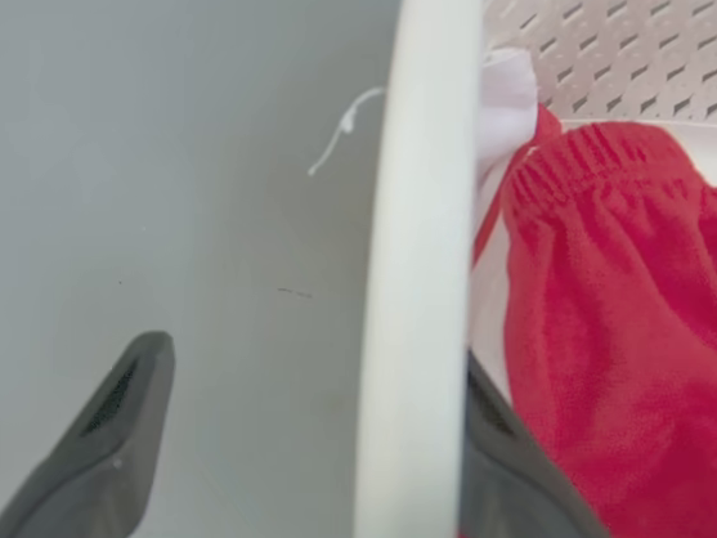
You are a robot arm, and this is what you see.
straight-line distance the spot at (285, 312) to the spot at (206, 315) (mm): 28
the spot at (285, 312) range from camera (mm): 222
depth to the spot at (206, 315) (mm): 218
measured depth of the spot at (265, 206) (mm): 226
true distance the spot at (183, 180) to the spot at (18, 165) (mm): 59
